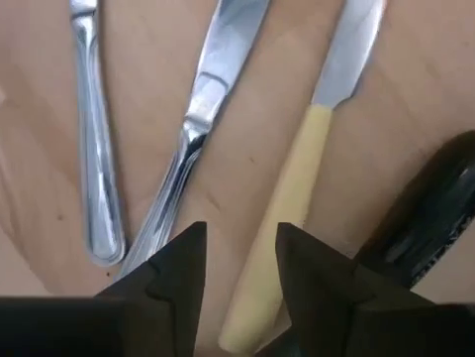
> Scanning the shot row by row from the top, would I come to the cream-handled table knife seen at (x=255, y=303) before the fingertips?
No.
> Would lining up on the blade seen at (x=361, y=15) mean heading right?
Yes
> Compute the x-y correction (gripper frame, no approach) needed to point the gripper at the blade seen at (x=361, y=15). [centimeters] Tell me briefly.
Go 4.5 centimeters right and 7.2 centimeters up.
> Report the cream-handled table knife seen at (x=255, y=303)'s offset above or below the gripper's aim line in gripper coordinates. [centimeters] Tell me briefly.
Shift 3.7 centimeters down.
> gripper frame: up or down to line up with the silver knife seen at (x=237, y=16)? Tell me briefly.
The gripper should go up.
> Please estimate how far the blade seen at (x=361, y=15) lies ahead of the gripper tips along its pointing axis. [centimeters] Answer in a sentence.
Measured along the approach axis, the fingertips are short of the blade seen at (x=361, y=15) by 4.1 centimeters.
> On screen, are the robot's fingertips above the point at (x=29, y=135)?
No.
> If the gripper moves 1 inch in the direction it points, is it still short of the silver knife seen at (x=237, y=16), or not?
Yes
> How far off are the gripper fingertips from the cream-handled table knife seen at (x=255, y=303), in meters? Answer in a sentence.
The distance from the fingertips to the cream-handled table knife seen at (x=255, y=303) is 0.038 meters.
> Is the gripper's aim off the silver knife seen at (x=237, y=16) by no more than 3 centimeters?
No
